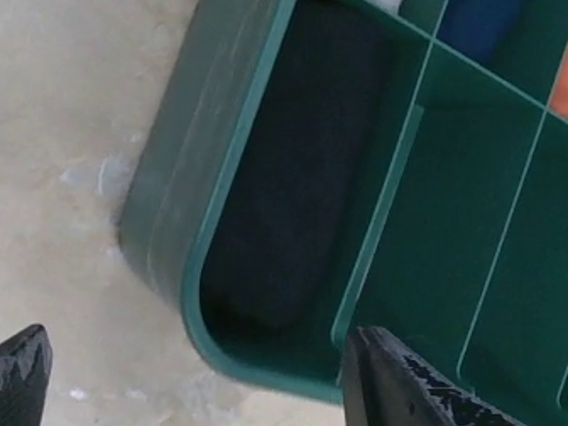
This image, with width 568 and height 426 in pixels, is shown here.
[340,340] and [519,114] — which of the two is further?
[519,114]

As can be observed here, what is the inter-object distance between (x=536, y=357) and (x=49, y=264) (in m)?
0.20

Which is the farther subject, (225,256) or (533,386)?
(533,386)

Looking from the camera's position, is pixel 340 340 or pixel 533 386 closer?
pixel 340 340

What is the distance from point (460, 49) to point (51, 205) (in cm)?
15.2

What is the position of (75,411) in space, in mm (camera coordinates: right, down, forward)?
(-77, 73, 261)

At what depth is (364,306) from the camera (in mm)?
301

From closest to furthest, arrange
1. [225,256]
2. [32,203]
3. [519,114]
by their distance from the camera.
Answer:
[225,256] → [32,203] → [519,114]

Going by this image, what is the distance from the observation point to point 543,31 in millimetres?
272

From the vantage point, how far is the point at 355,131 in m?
0.23

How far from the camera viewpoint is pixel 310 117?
223 mm

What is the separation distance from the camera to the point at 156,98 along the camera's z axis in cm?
26.0

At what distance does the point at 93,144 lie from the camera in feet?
0.82

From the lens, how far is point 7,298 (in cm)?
24.3

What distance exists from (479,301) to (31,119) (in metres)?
0.17

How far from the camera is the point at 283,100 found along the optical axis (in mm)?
222

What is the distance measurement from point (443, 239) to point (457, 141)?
39mm

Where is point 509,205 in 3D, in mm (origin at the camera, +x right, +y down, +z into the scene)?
(81, -3, 265)

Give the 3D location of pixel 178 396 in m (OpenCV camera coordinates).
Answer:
(-0.042, 0.072, 0.281)

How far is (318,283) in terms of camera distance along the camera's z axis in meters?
0.23

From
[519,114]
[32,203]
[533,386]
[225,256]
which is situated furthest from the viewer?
[533,386]

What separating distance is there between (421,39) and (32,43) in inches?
4.97

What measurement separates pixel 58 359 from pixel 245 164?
0.336 ft
